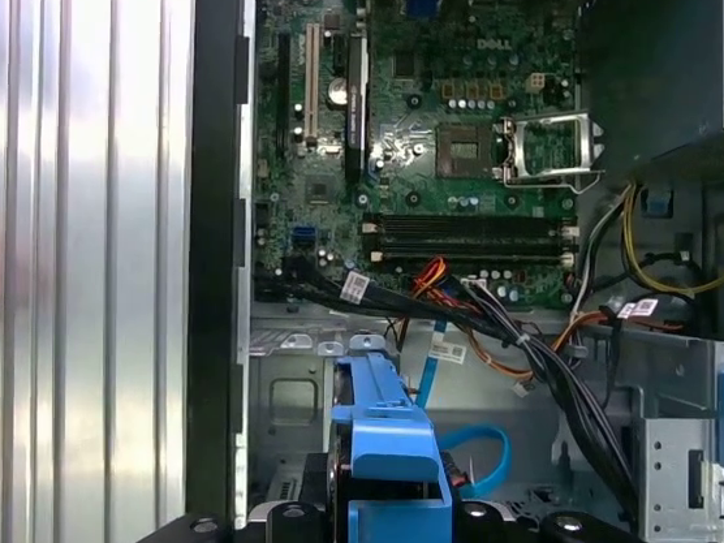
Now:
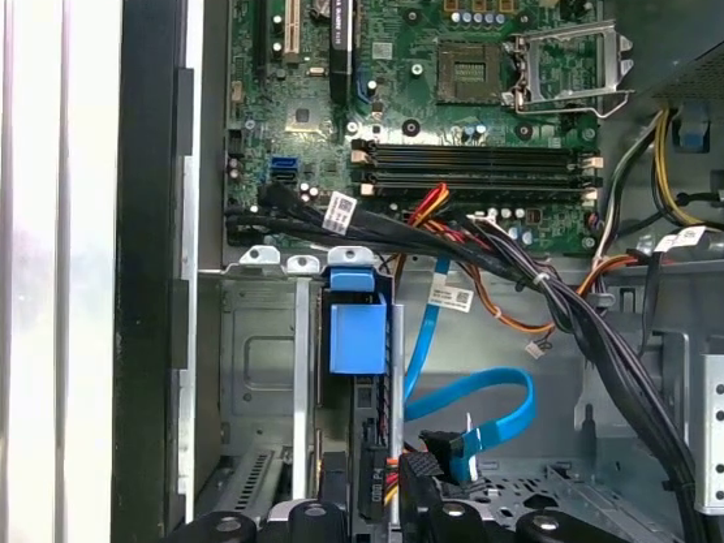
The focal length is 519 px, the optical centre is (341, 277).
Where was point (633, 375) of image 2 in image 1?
[596, 424]
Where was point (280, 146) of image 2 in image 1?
[301, 215]
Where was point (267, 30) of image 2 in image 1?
[289, 114]
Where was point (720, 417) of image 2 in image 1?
[657, 467]
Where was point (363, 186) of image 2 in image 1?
[373, 254]
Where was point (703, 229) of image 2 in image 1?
[656, 301]
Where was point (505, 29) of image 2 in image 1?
[495, 112]
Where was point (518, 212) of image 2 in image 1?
[506, 274]
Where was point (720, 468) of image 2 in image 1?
[657, 507]
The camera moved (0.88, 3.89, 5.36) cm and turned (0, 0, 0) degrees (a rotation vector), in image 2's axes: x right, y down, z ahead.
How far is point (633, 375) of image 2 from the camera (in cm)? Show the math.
Match in image 1: (596, 424)
Lens distortion: small
Without the rotation = (596, 424) rotated by (0, 0, 0) degrees = (596, 424)
Disparity in y = 424 - 375 = 49 px
Pixels from centre = 424 - 277 = 147 px
Depth = (focal length * move down - pixels from centre * move ahead) / disparity = (519 * 3.89 - 147 * 5.36) / 49 = (2018.91 - 787.92) / 49 = 1230.99 / 49 = 25.1 cm
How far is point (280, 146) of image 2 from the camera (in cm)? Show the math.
Match in image 1: (301, 215)
Lens distortion: small
Without the rotation = (301, 215) rotated by (0, 0, 0) degrees = (301, 215)
Disparity in y = 215 - 146 = 69 px
Pixels from centre = 215 - 277 = -62 px
Depth = (focal length * move down - pixels from centre * move ahead) / disparity = (519 * 3.89 - (-62) * 5.36) / 69 = (2018.91 - (-332.32)) / 69 = 2351.23 / 69 = 34.1 cm
